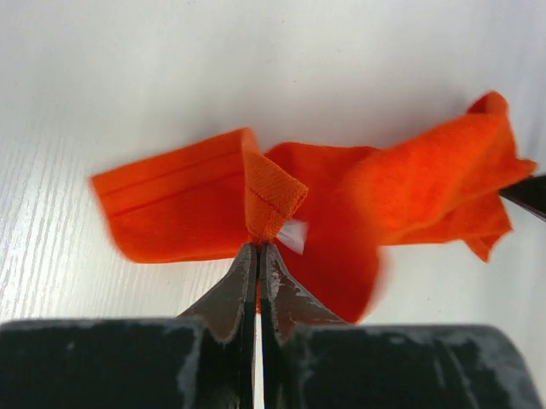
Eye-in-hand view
Q1. the surface at (489, 44) further from lens than the surface at (260, 73)
True or false?
A1. true

Q2. the surface at (491, 20) further from lens than the towel at (188, 204)
True or false?
A2. true

Q3. the surface at (431, 83) further from lens than the surface at (318, 308)
True or false?
A3. true

Q4. the surface at (42, 63) further from lens than the surface at (40, 365)
True or false?
A4. true

Q5. I'm wondering how far the surface at (40, 365) is from the towel at (188, 204). Give it in inches. No need to be exact.
A5. Approximately 9 inches.

Q6. How far is the surface at (260, 73) located from the surface at (431, 83)? Give it in inches. No need to be exact.
A6. About 7 inches.

